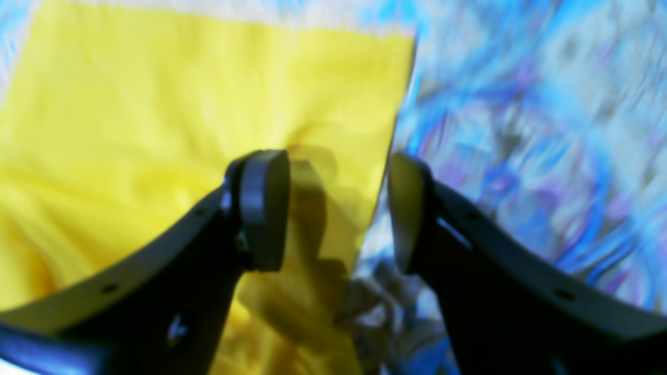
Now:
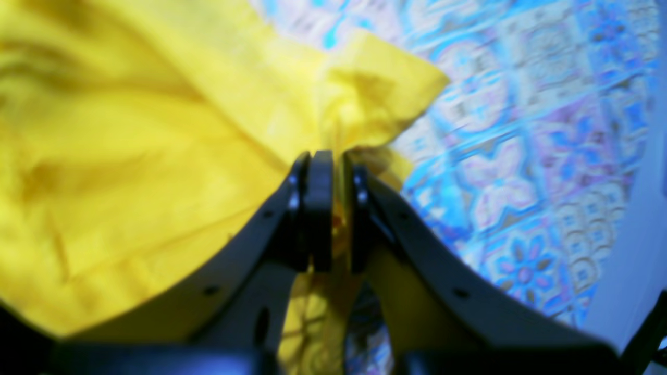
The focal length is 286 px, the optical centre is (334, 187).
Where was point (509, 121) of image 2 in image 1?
[594, 239]
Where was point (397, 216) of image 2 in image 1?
on the gripper
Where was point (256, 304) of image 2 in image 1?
on the gripper
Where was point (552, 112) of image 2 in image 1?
out of view
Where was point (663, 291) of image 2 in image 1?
out of view
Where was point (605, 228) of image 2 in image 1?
out of view
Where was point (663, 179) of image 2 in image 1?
out of view
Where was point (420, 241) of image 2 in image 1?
on the gripper
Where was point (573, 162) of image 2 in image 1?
out of view
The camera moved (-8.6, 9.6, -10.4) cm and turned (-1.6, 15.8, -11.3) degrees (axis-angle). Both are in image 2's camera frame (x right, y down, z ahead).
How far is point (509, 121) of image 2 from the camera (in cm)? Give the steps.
Same point in image 1: (594, 239)
Lens distortion: small
Corrected for the turn = (594, 239) rotated by (1.6, -15.8, 11.3) degrees = (465, 257)
Parallax in y = 257 - 121 = 136 px
Pixels from centre = 257 - 187 = 70 px
Depth = (focal length × move down - pixels from centre × move ahead) / parallax = (286 × 9.6 - 70 × (-10.4)) / 136 = (2745.6 - (-728)) / 136 = 3473.6 / 136 = 25.5 cm
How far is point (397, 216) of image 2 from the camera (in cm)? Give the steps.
Same point in image 1: it moves with the camera, so can't triangulate
Estimated depth ≈ 8.2 cm
